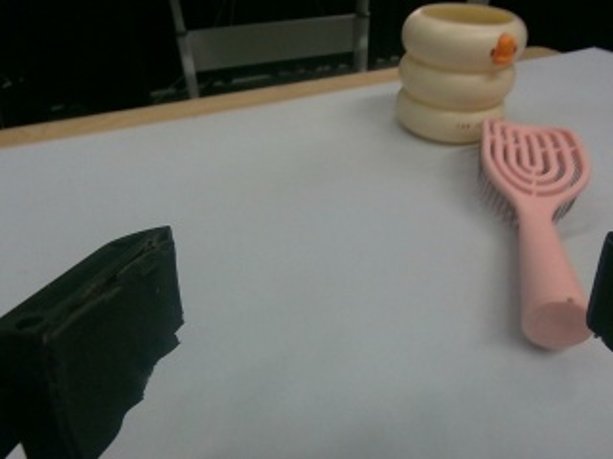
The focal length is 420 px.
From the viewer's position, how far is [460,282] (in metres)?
0.23

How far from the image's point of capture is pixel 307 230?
27.2 cm

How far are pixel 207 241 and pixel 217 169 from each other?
0.296 ft

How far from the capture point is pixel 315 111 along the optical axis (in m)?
0.42

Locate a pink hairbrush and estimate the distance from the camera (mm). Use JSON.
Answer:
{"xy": [537, 209], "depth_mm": 238}

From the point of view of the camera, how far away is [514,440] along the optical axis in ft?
0.53

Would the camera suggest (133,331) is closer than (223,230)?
Yes

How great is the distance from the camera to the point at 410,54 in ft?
1.12

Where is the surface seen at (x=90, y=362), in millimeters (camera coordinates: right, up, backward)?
(-32, -20, -64)

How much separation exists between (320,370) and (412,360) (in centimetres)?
4.4

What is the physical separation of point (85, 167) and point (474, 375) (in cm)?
31.9

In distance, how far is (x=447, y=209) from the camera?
0.934 ft

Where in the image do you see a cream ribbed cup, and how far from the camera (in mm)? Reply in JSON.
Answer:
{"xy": [456, 69], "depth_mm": 318}

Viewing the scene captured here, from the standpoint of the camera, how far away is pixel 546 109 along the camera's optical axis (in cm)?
41.7

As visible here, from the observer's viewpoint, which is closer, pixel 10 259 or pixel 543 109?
pixel 10 259

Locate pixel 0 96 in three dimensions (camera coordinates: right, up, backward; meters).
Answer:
(-0.803, 0.352, -1.164)

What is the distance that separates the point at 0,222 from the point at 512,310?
322mm

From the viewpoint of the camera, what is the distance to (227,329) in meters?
0.21

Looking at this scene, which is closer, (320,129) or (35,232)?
(35,232)
